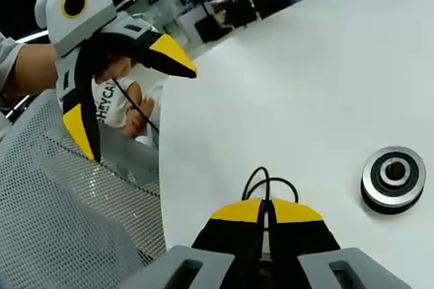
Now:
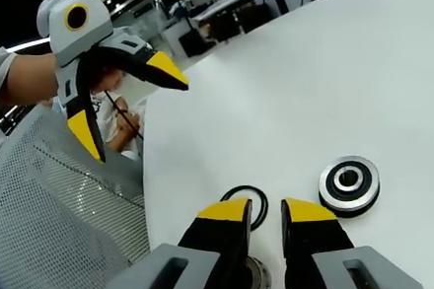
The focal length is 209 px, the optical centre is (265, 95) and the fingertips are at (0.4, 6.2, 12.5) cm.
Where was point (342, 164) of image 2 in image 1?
[388, 155]
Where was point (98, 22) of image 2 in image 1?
[98, 7]
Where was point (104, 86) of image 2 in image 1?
[109, 74]
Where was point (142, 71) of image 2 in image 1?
[147, 57]
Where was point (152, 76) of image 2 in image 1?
[157, 62]
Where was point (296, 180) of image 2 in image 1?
[331, 172]
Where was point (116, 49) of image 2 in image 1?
[119, 34]
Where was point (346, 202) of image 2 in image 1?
[393, 198]
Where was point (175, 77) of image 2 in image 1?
[181, 63]
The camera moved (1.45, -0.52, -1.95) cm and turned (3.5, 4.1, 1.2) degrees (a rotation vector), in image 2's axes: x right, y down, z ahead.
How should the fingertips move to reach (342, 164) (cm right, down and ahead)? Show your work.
Same point in image 1: (388, 155)
Lens distortion: too large to triangulate
Estimated depth ≈ 13.1 cm
Right of the camera ≈ 5.3 cm
Down from the camera ≈ 4.7 cm
From the fingertips = (right, down, depth) - fingertips = (5.3, 4.7, 13.1) - (0.4, 6.2, 12.5) = (4.9, -1.5, 0.6) cm
Would the fingertips close on that exact spot? maybe
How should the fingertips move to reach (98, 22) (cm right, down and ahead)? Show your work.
Same point in image 1: (98, 7)
Lens distortion: too large to triangulate
Estimated depth ≈ 15.5 cm
Right of the camera ≈ -17.4 cm
Down from the camera ≈ -7.6 cm
From the fingertips = (right, down, depth) - fingertips = (-17.4, -7.6, 15.5) - (0.4, 6.2, 12.5) = (-17.8, -13.8, 3.0) cm
Would the fingertips close on that exact spot? no
